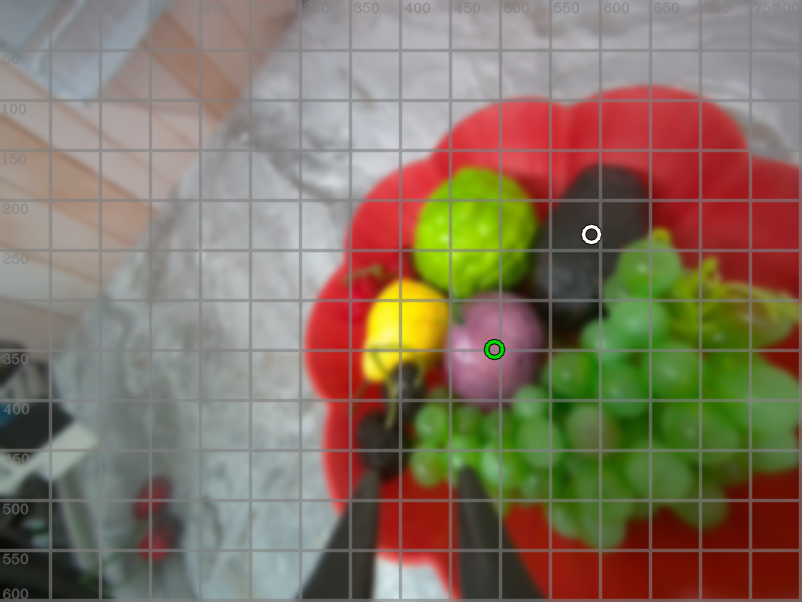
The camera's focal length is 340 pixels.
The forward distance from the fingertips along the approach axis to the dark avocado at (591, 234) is 9 cm.
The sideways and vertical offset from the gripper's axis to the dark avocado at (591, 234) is 8 cm to the right and 4 cm up.
